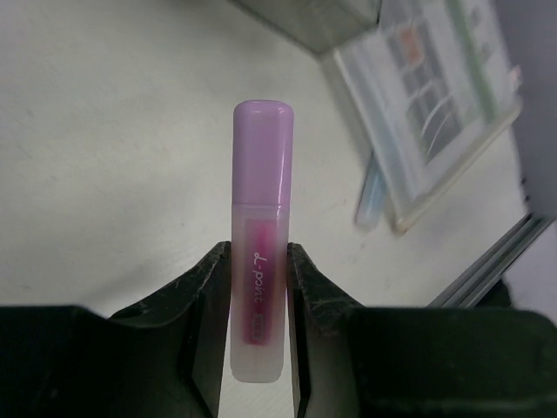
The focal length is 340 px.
<question>What depth does the camera see the purple highlighter at <263, 201> at? Report lengths in millimeters. Leave out the unit.</question>
<answer>127</answer>
<question>What depth does the camera see the surface at <332, 118> at? Report lengths in millimeters. Leave out the unit.</question>
<answer>310</answer>
<question>What depth does the camera see the surface at <205, 65> at? Report lengths in millimeters. Leave out the unit.</question>
<answer>249</answer>
